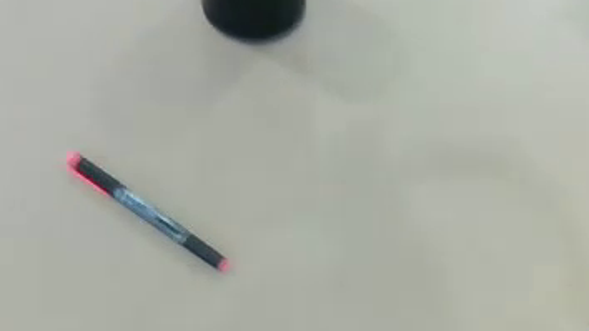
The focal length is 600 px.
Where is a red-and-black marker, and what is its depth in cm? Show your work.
Pixel: (97, 177)
Endpoints: (66, 157), (226, 265)
Apparent size = sqrt((226 - 66)^2 + (265 - 157)^2) = 193 px
Actual size ≈ 13.7 cm
Distance from the camera = focal length * actual size / apparent size = 600 * 13.7 / 193 = 42.6 cm
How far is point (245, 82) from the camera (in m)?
0.442
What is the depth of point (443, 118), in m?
0.439
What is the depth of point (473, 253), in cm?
41.2
